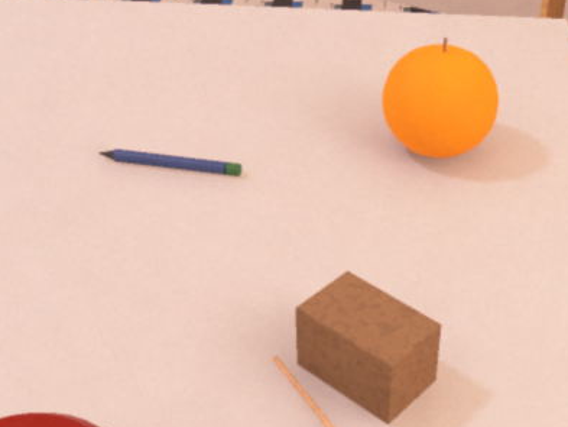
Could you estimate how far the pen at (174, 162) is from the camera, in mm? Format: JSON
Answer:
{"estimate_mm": 612}
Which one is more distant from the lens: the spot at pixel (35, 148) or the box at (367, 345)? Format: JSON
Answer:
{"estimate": "spot at pixel (35, 148)"}
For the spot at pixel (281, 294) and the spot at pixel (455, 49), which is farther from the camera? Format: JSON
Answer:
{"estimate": "spot at pixel (455, 49)"}
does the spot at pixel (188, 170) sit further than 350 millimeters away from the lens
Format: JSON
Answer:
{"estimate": true}
